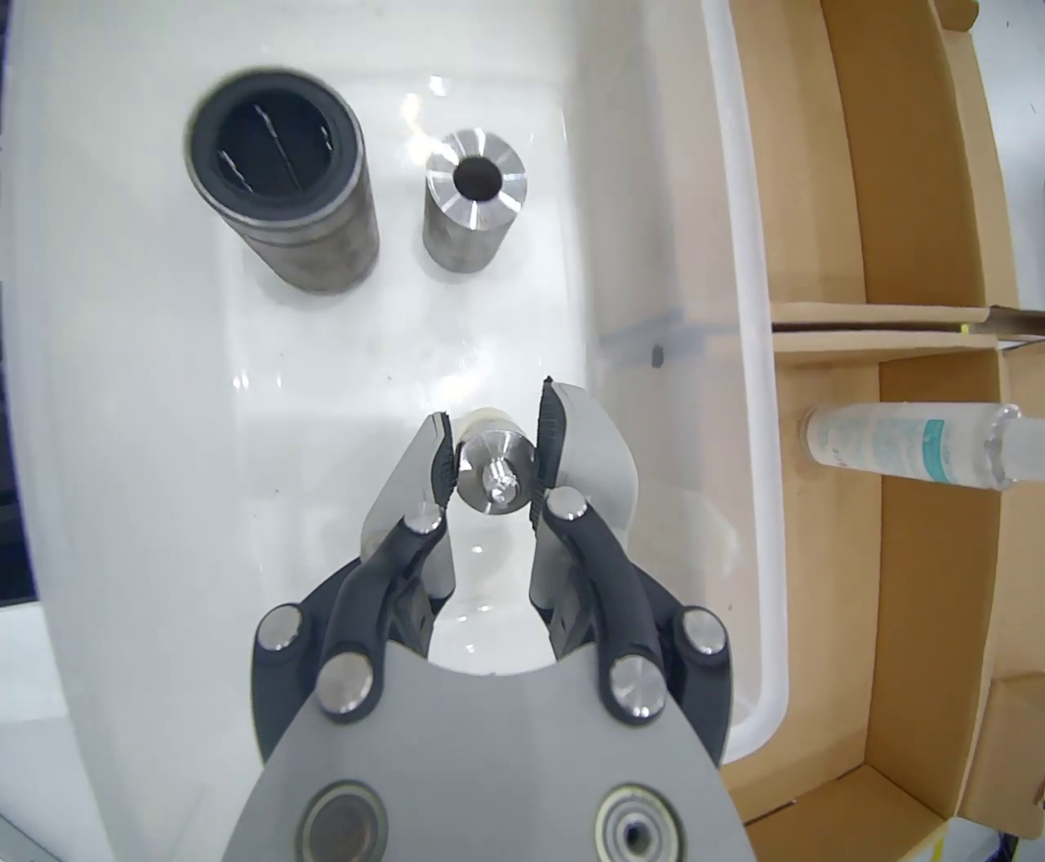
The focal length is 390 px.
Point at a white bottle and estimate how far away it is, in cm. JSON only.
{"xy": [906, 446], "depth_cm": 17.9}
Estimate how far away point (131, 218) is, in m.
0.158
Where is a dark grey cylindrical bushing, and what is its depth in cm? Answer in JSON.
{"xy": [281, 214], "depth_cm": 11.2}
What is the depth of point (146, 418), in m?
0.161
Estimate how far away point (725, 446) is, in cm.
12.8
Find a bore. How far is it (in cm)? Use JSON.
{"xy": [473, 204], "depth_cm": 14.3}
